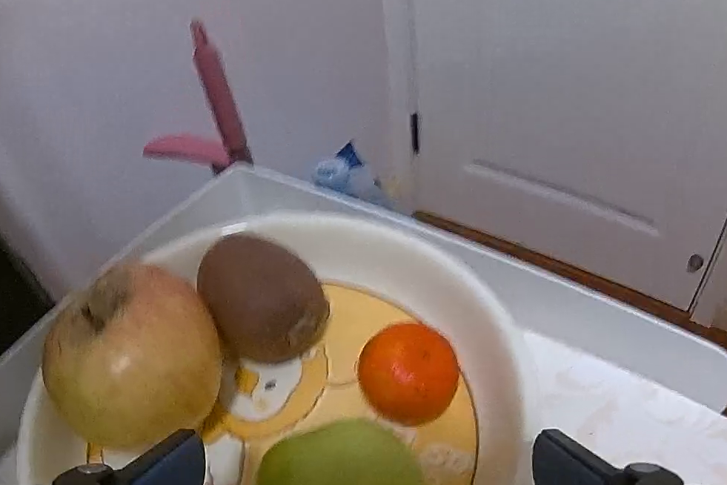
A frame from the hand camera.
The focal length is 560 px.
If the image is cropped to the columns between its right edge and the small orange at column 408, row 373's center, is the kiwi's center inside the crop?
no
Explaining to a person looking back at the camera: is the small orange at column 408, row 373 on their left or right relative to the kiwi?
left
